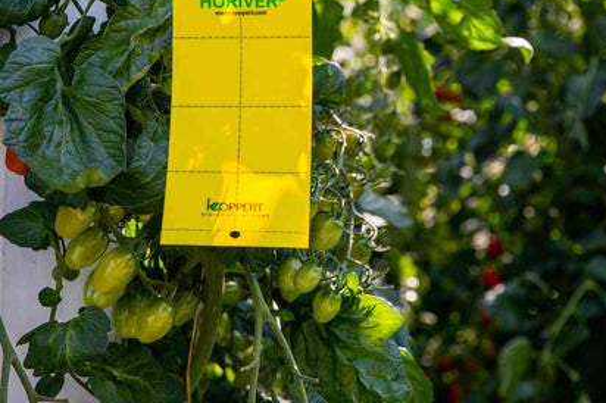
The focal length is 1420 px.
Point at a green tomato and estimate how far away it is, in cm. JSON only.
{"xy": [115, 269], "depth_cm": 101.8}
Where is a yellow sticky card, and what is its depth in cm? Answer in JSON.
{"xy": [239, 80], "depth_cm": 104.2}
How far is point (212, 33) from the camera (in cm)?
104.1
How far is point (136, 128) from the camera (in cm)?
106.1
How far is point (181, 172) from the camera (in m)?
1.02
